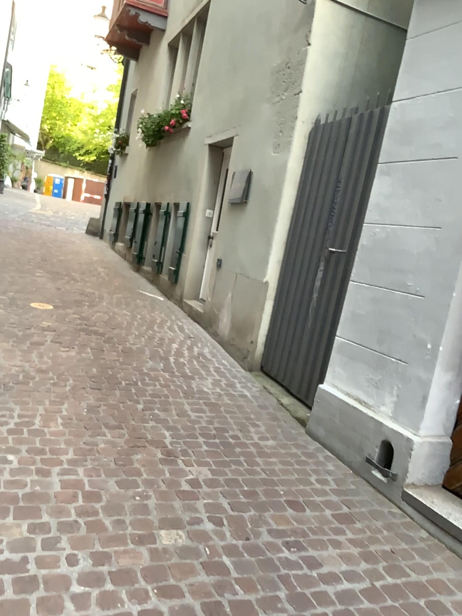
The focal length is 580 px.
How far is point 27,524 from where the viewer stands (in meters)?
2.14

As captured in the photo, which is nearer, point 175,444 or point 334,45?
point 175,444

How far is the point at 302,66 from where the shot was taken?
15.2ft

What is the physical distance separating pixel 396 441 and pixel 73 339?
275cm

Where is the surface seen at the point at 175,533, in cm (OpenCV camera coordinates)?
(-22, 88, 226)

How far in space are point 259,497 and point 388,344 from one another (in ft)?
3.63

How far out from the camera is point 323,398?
3.57 metres

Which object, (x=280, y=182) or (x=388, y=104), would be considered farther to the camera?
(x=280, y=182)

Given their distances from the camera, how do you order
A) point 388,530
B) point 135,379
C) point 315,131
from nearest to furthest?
point 388,530 → point 135,379 → point 315,131

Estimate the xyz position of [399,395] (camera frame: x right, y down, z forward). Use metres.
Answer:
(0.88, 0.46, 3.02)

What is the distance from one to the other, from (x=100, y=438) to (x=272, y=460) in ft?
3.05

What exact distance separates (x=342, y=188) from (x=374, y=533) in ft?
7.70

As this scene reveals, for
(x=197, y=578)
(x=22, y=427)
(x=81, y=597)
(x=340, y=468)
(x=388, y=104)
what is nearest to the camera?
(x=81, y=597)

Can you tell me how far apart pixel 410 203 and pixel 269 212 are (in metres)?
1.83

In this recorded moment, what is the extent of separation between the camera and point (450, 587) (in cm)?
226

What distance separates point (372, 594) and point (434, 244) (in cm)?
167

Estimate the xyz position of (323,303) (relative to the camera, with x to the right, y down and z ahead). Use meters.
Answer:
(0.64, -0.03, 3.98)

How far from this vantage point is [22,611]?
5.66 ft

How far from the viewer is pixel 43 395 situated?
339 cm

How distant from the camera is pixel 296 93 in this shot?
4658 millimetres

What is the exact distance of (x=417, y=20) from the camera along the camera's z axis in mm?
3257

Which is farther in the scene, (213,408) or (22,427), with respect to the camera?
(213,408)

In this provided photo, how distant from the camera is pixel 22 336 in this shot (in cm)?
444
